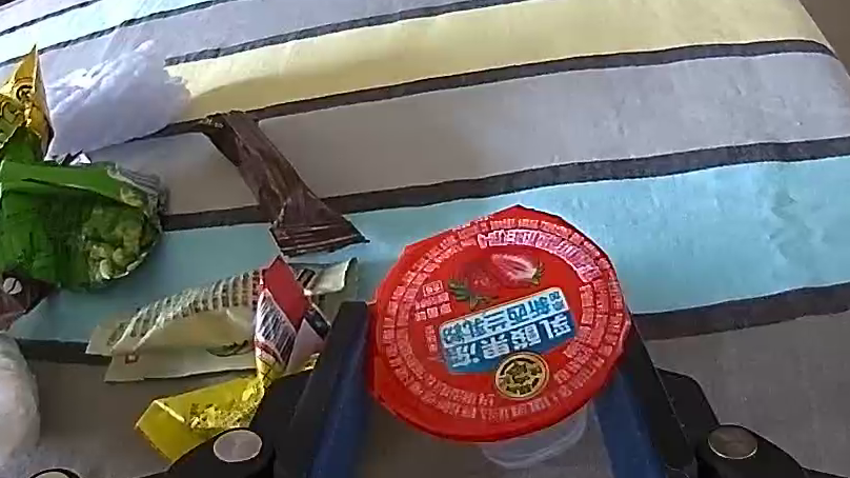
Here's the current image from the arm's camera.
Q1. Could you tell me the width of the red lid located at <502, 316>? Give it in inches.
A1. Close to 1.8 in.

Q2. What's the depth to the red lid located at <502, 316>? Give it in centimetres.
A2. 10.8 cm, roughly.

